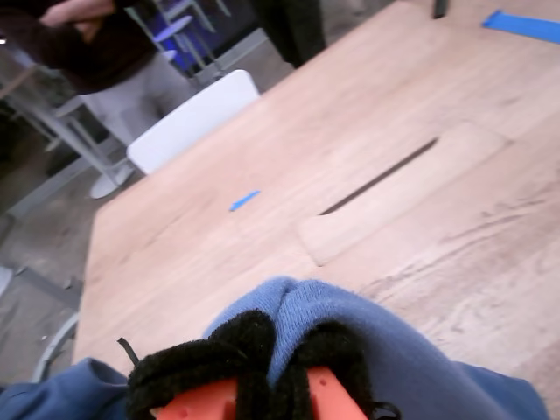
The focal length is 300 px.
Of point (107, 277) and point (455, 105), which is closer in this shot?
point (455, 105)

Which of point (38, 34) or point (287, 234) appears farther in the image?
point (38, 34)

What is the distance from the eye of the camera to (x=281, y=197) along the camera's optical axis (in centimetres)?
58.7

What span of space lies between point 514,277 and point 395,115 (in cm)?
35.5

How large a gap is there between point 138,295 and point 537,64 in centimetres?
82.7

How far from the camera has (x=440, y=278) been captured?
1.128 feet

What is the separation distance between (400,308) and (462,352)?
6.9cm

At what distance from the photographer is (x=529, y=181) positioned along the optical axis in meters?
0.36

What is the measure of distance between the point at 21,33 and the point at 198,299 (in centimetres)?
99.2

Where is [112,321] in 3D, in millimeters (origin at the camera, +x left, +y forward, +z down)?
(287, 600, 226)

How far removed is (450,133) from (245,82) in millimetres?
642

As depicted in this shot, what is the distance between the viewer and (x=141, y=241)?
758mm

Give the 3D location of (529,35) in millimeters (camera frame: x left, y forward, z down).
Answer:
(-493, 515, -312)

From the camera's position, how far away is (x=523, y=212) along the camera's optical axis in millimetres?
345

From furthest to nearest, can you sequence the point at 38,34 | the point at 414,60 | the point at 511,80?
the point at 38,34 → the point at 414,60 → the point at 511,80

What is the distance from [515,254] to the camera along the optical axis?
32.2cm

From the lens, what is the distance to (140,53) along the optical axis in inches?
44.55

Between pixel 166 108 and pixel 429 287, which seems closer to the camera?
pixel 429 287

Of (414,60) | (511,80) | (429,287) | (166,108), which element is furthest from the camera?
(166,108)

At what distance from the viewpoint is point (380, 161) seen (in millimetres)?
506

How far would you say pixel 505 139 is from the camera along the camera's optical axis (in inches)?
16.28

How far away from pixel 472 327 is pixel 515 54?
49.9 centimetres

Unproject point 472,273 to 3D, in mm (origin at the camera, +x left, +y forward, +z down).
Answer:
(-243, 332, 72)
